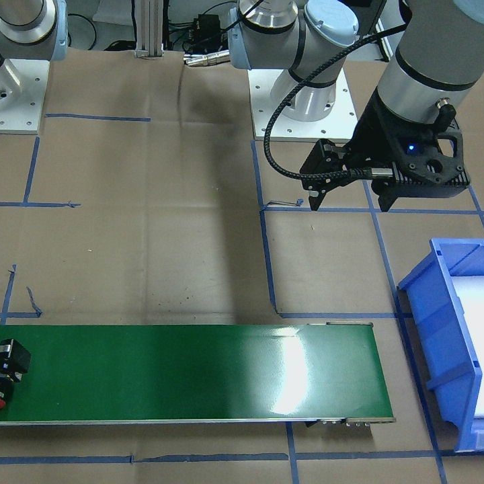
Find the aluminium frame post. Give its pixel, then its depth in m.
(150, 13), 1.089 m
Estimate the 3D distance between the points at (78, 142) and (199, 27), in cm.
150.8
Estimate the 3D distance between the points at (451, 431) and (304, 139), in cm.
65.4
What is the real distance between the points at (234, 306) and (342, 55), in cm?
56.8
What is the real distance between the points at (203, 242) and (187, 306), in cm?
14.2
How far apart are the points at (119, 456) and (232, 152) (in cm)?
66.1
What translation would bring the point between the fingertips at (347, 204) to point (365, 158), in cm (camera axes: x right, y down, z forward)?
-1.3, -4.2, -9.1
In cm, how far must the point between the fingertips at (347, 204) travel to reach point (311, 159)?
10.3
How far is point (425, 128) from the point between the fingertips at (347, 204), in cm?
17.7
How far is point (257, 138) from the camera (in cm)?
108.0
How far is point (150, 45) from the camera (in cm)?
115.5
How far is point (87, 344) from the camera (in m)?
0.752
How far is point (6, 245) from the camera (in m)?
0.913
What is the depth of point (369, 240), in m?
0.958
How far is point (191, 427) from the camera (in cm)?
76.3
